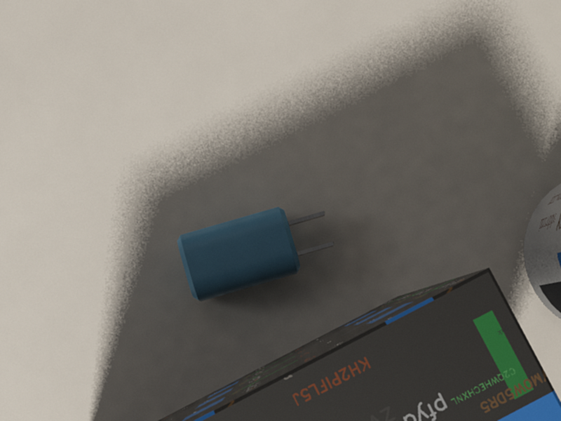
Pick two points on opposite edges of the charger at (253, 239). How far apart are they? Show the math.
Actual size ≈ 2.7 cm
Endpoints: (247, 215), (266, 281)
Size in pixels = √((266 − 247)² + (281 − 215)²) = 69 px
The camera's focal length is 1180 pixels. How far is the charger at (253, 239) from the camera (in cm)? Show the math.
Depth = focal length × actual size ÷ size in pixels = 1180 × 2.7 ÷ 69 = 46.2 cm
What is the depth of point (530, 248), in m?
0.467
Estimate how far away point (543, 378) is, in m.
0.268
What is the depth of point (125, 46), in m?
0.493
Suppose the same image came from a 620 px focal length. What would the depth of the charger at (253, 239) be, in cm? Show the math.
Depth = focal length × actual size ÷ size in pixels = 620 × 2.7 ÷ 69 = 24.3 cm
